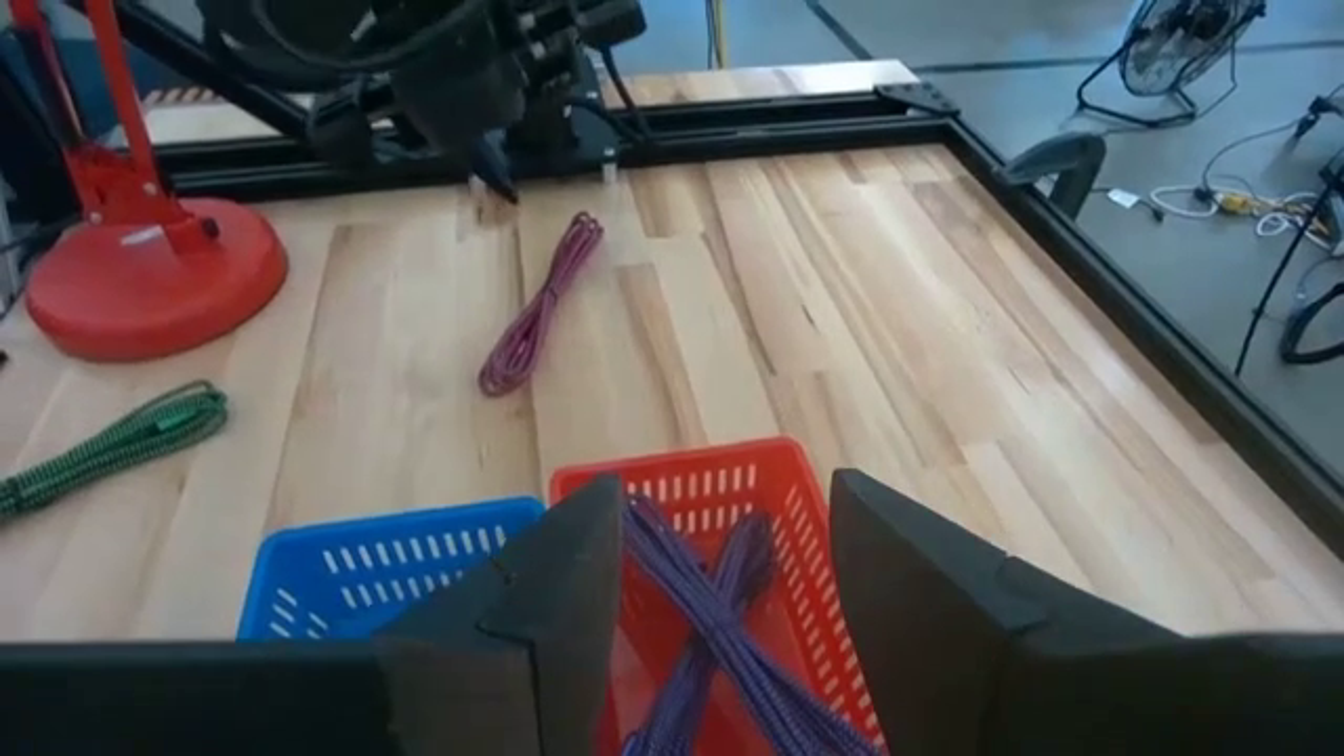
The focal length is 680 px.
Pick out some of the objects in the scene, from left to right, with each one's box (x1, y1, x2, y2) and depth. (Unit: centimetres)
green rope bundle: [0, 380, 227, 519]; 37.0 cm
red lamp: [10, 0, 288, 361]; 43.3 cm
blue plastic basket: [237, 498, 544, 640]; 28.9 cm
red plastic basket: [550, 437, 884, 756]; 30.3 cm
purple rope bundle: [624, 496, 878, 756]; 22.8 cm
black fan: [1077, 0, 1266, 128]; 242.6 cm

